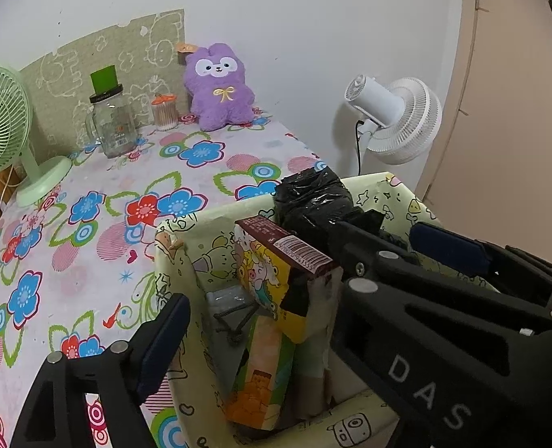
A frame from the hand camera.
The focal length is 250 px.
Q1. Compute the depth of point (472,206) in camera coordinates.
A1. Roughly 34.4in from the viewpoint.

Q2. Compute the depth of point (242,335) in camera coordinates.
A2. Roughly 7.3in from the viewpoint.

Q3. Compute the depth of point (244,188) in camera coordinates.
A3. Roughly 13.3in from the viewpoint.

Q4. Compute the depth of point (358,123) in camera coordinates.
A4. Roughly 24.9in from the viewpoint.

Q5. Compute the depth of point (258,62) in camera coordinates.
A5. Roughly 21.4in from the viewpoint.

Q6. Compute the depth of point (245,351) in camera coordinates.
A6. Roughly 5.3in from the viewpoint.

